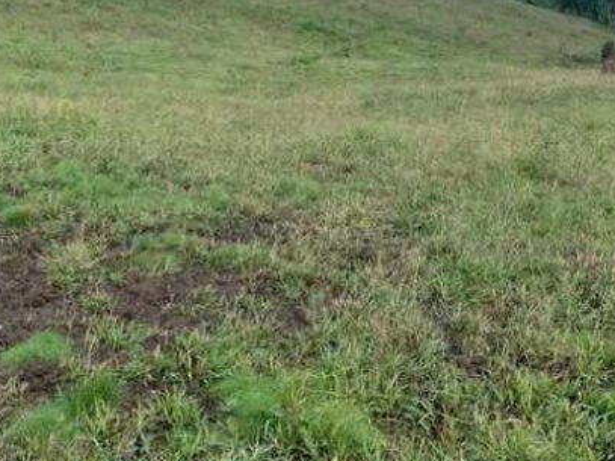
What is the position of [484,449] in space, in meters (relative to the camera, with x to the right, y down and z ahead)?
(1.03, 1.25, 4.75)

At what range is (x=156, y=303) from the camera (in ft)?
22.9

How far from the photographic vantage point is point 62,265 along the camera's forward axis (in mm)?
7717

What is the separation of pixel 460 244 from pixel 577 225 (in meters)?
1.58

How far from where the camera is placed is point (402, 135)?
47.7 ft

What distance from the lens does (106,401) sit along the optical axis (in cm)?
532

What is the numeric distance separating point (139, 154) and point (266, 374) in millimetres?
7736

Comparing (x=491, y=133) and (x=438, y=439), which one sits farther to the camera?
(x=491, y=133)

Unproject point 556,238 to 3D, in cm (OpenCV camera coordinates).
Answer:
(263, 7, 836)

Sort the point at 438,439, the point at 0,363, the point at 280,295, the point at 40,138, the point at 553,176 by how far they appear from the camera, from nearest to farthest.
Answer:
the point at 438,439 → the point at 0,363 → the point at 280,295 → the point at 553,176 → the point at 40,138

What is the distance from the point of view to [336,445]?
4.85m

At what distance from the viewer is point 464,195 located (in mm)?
10224

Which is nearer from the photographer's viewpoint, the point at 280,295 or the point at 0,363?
the point at 0,363

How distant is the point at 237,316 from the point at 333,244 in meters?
2.04

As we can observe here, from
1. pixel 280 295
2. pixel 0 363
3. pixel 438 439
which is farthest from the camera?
pixel 280 295

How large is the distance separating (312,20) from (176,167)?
37057 mm

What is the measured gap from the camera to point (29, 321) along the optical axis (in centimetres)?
662

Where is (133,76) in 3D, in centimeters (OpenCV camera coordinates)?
(-586, -526, 2691)

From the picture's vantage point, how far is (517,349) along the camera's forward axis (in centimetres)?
595

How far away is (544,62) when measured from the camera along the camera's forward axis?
150 ft

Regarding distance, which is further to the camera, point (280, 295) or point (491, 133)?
point (491, 133)

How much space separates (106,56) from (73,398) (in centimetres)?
2706

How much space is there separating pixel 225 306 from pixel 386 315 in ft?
4.52
